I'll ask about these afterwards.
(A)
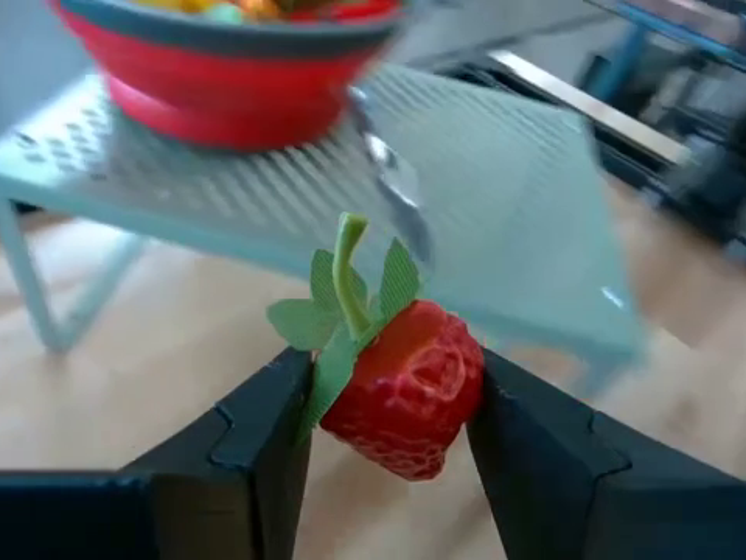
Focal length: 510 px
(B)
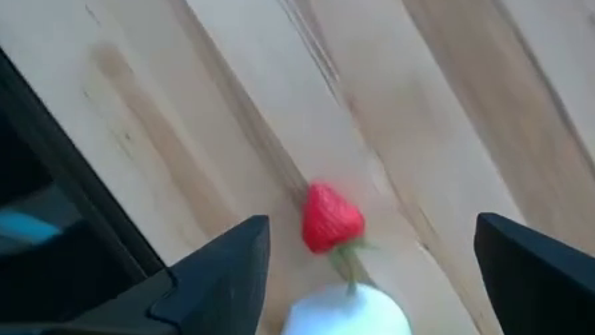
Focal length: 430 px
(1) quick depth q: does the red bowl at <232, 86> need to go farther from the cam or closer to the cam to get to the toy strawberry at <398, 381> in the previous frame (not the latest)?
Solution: closer
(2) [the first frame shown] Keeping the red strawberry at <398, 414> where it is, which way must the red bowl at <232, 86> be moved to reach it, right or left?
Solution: right
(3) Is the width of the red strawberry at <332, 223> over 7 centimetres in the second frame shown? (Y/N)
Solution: N
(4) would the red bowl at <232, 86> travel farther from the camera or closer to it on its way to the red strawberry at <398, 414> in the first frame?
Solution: closer
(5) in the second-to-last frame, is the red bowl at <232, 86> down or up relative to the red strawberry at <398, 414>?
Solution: up
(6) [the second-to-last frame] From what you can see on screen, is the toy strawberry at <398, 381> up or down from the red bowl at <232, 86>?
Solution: down
